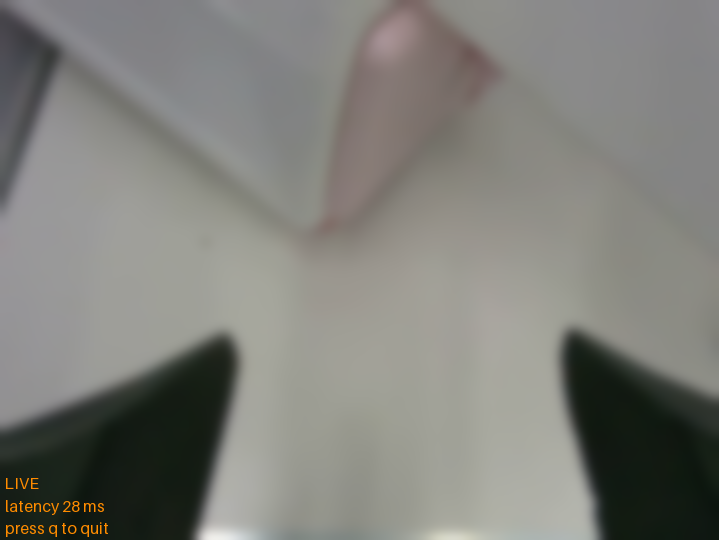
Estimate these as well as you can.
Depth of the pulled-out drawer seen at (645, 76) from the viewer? 8.3 in
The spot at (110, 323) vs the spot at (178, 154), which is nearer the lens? the spot at (110, 323)
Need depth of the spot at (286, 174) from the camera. 14.8 in
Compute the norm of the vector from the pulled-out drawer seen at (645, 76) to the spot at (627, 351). 15.0 in
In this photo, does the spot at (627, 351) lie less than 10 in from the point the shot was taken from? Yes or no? no
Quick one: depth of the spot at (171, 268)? 19.2 in
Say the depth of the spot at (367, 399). 18.4 in
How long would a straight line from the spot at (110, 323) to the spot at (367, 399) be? 8.7 in
